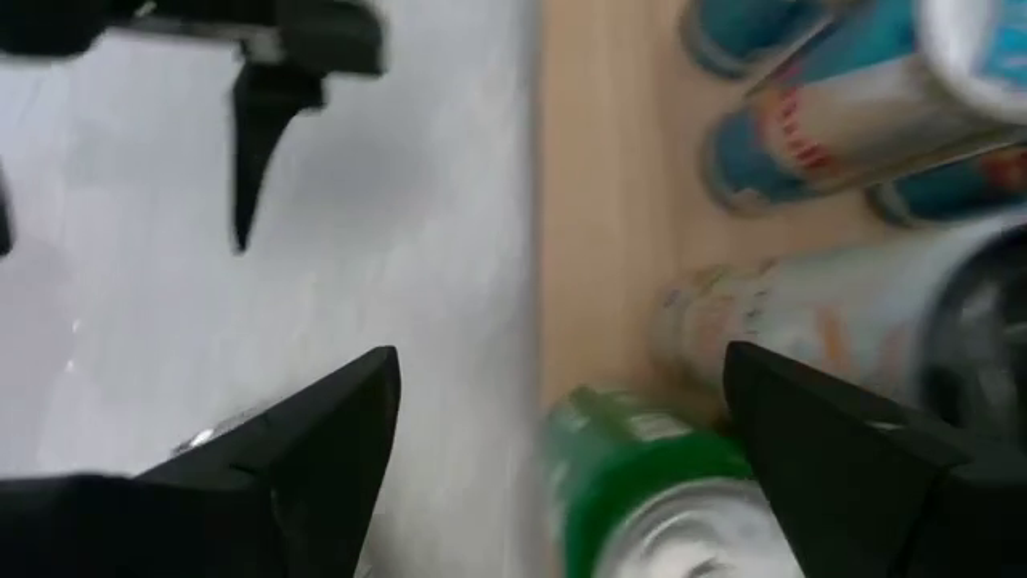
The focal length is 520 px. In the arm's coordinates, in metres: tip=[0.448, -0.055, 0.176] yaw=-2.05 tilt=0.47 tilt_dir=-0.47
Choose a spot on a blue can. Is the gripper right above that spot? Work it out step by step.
Blue can: pixel (974, 185)
Spot straight below the gripper: (536, 361)
Offset right in the image ≈ 0.160 m
Offset up in the image ≈ 0.066 m
Image right, in the arm's axes = (cos(yaw), sin(yaw)) = (cos(-2.05), sin(-2.05)) = (-0.461, -0.887)
Image up, in the arm's axes = (-sin(yaw), cos(yaw)) = (0.887, -0.461)
Move = offset right × image right + offset up × image up = 0.160 × (-0.461, -0.887) + 0.066 × (0.887, -0.461) = (-0.015, -0.172) m
New position = tip + move = (0.448, -0.055) + (-0.015, -0.172) = (0.433, -0.227) m
Length of the move = √((-0.015)² + (-0.172)²) = 0.173 m
Lined up (within 0.02 m)? 0.173 ≥ 0.02, so no
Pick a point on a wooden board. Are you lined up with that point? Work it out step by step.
Wooden board: pixel (636, 227)
Spot straight below the gripper: (536, 361)
Offset right in the image ≈ 0.046 m
Offset up in the image ≈ 0.062 m
Image right, in the arm's axes = (cos(yaw), sin(yaw)) = (cos(-2.05), sin(-2.05)) = (-0.461, -0.887)
Image up, in the arm's axes = (-sin(yaw), cos(yaw)) = (0.887, -0.461)
Move = offset right × image right + offset up × image up = 0.046 × (-0.461, -0.887) + 0.062 × (0.887, -0.461) = (0.034, -0.069) m
New position = tip + move = (0.448, -0.055) + (0.034, -0.069) = (0.482, -0.124) m
Length of the move = √(0.034² + (-0.069)²) = 0.077 m
Lined up (within 0.02 m)? 0.077 ≥ 0.02, so no
